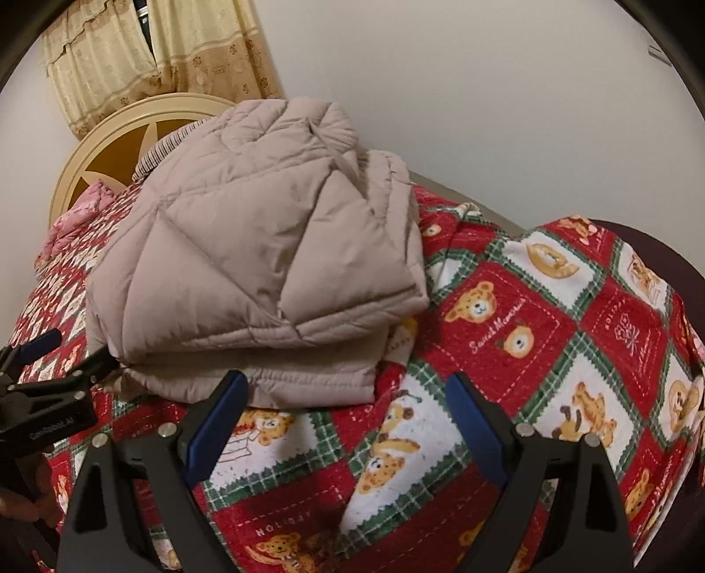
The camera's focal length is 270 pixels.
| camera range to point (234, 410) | 9.1 centimetres |
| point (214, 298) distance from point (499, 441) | 11.6 centimetres |
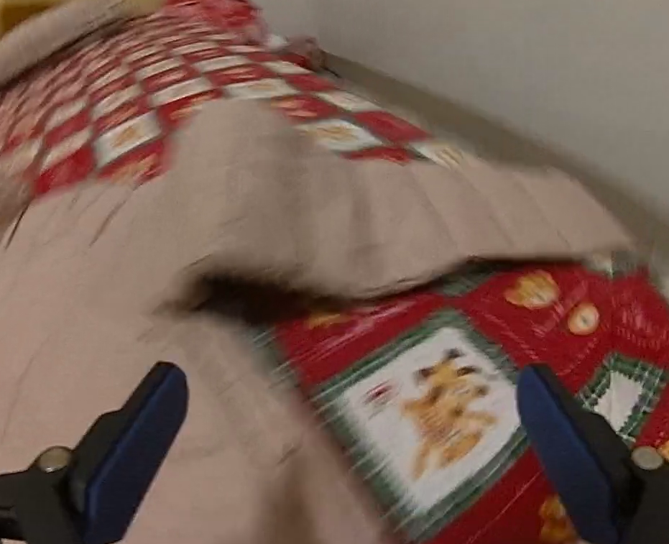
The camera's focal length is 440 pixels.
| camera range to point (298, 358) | 22.8 centimetres |
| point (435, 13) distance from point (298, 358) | 132.5 centimetres |
